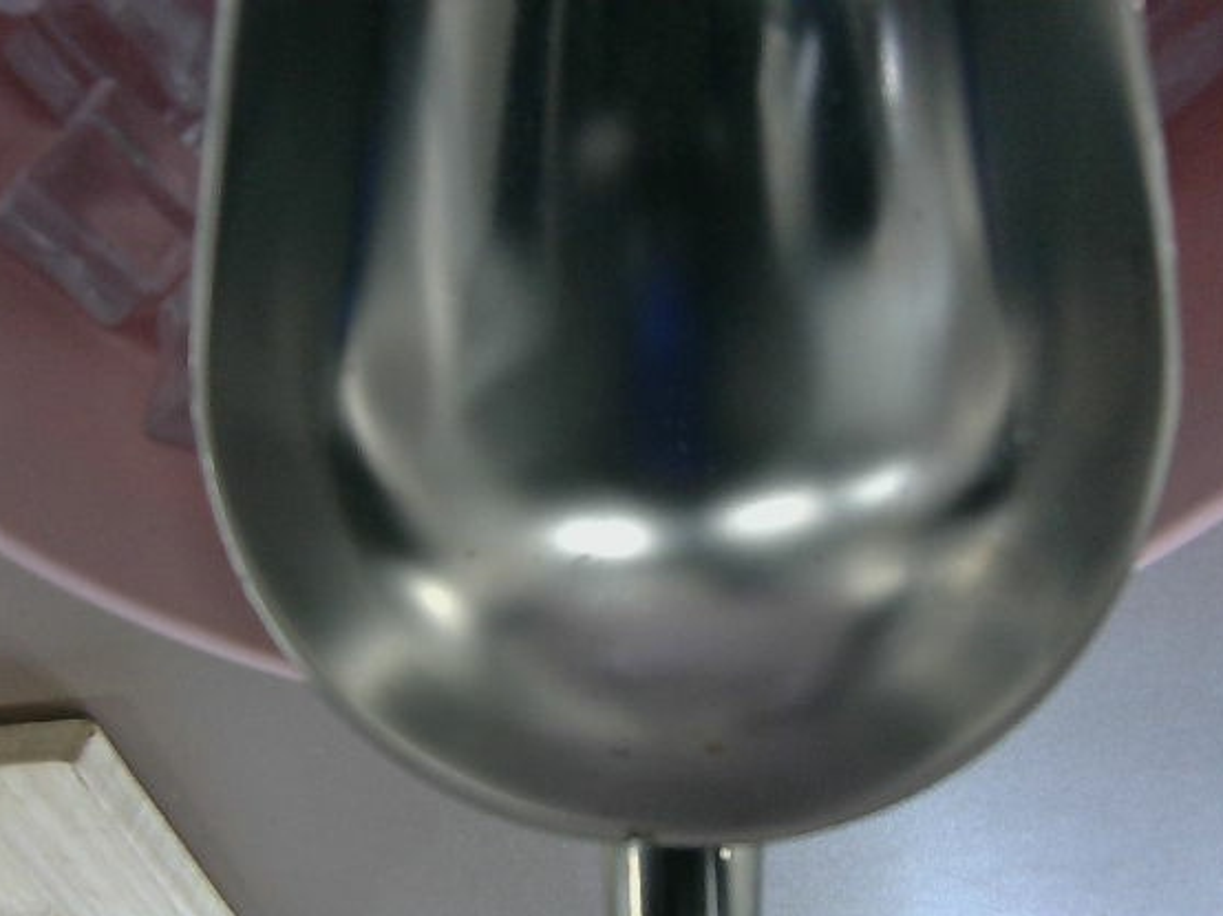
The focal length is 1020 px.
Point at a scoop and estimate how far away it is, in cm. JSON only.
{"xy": [685, 369], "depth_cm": 11.7}
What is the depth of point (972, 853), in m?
0.324
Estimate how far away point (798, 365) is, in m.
0.117
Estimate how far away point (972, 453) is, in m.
0.118
